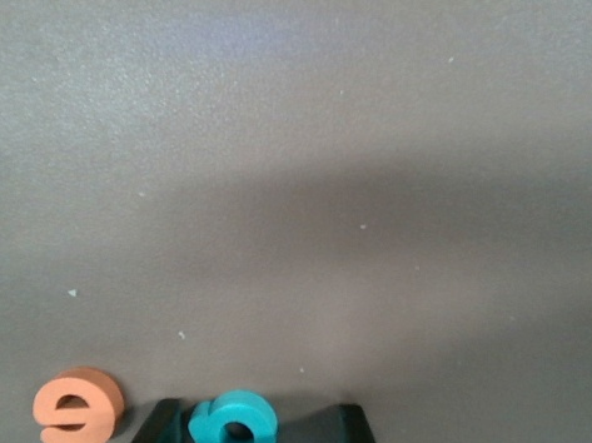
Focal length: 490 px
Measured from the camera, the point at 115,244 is 14.2 cm away.
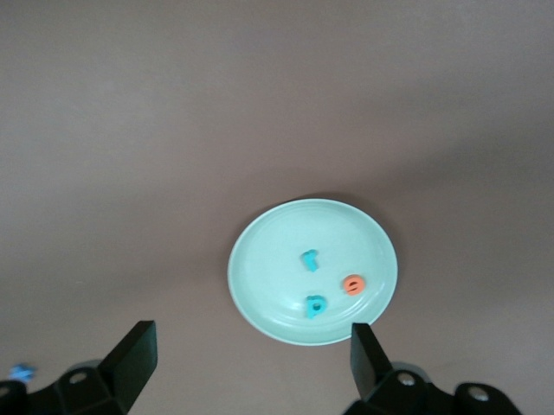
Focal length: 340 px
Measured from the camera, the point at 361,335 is 13.3 cm away.
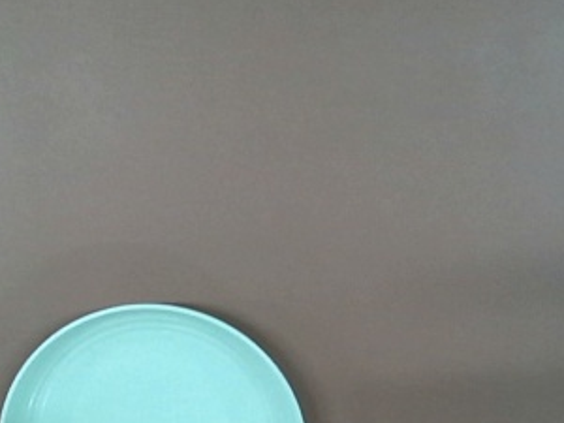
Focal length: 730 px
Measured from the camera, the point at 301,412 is 46.6 cm away.
